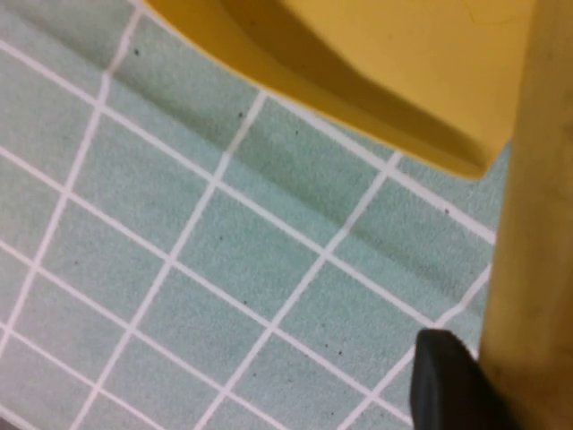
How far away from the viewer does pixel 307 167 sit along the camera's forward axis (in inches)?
7.36

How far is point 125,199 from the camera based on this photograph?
0.209 m

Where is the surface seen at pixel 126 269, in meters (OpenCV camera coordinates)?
(-0.064, 0.017, 0.222)

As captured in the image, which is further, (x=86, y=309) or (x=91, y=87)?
(x=86, y=309)

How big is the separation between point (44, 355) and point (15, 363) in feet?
0.060

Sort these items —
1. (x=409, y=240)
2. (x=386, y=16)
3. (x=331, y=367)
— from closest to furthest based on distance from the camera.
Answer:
(x=386, y=16) → (x=409, y=240) → (x=331, y=367)

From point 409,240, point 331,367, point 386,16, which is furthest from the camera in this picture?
point 331,367

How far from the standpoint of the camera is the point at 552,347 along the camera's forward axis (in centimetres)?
8.9

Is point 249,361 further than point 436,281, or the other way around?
point 249,361

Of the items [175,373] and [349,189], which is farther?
[175,373]

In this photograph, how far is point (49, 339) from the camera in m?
0.247

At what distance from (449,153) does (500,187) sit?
19 millimetres

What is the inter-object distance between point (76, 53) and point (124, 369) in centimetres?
13.4

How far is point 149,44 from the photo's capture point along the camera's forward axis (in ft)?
0.602

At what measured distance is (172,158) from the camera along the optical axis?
0.649ft

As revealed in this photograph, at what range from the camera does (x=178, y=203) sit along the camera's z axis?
0.205 metres

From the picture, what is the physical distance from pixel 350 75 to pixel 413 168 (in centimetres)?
3.6

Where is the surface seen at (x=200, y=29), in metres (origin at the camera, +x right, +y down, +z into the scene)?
(-0.027, -0.063, 0.174)

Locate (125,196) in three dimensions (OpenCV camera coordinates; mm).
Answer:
(-61, -12, 209)

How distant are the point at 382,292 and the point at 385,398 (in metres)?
0.047

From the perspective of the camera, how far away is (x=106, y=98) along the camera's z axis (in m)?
0.195

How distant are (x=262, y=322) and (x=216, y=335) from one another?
0.022 m

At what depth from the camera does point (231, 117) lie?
0.186 meters
